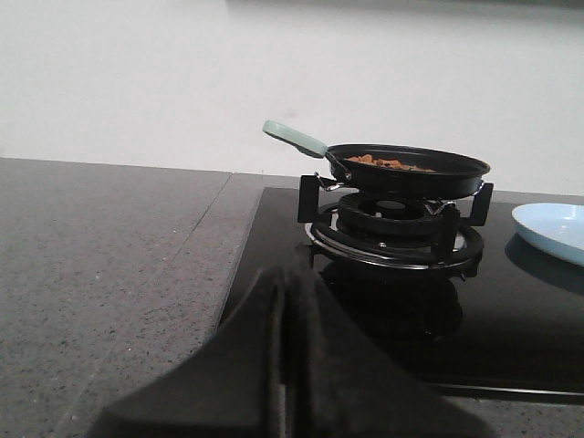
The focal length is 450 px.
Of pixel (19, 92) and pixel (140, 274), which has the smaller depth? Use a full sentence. Of pixel (19, 92) and pixel (140, 274), the one in front from the camera's view is pixel (140, 274).
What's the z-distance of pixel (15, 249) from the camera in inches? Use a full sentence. The picture puts pixel (15, 249) at a depth of 16.2 in.
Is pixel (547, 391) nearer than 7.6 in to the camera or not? No.
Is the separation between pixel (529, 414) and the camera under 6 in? No.
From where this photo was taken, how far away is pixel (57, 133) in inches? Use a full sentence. Measured from the camera, pixel (57, 133) is 29.2 in away.
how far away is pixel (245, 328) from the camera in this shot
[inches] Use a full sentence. Measured from the camera, pixel (245, 328) is 3.4 in away.
